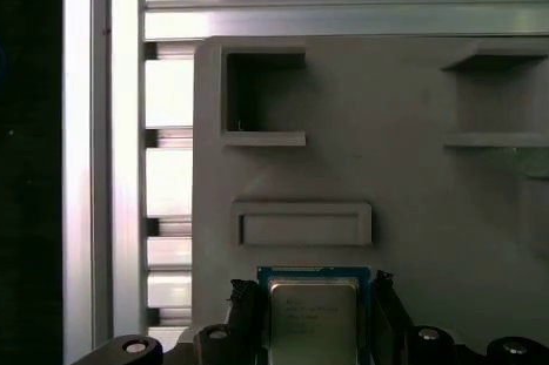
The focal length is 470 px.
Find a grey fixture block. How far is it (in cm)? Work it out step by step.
Position in the image: (301, 224)
Edge pixels: (233, 224), (370, 224)
Span in the image = 370 - 233 = 137 px
True span ~ 5.6 cm
Distance from the camera = focal length * true span / span in the image = 470 * 5.6 / 137 = 19.2 cm
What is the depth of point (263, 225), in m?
0.193
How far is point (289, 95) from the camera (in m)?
0.204
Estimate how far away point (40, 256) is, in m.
1.057
